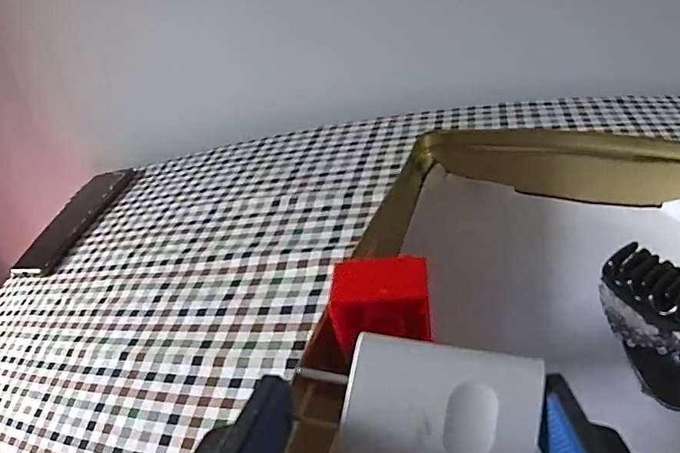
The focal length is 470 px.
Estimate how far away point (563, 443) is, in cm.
8.8
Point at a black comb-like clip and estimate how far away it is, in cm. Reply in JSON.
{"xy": [668, 319], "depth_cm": 14.7}
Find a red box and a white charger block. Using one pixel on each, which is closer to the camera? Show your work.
Red box: pixel (375, 294), depth ≈ 14.0 cm
White charger block: pixel (434, 418), depth ≈ 9.8 cm
Depths: 9.8 < 14.0
Closer: white charger block
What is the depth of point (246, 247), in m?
0.290
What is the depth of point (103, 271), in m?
0.301
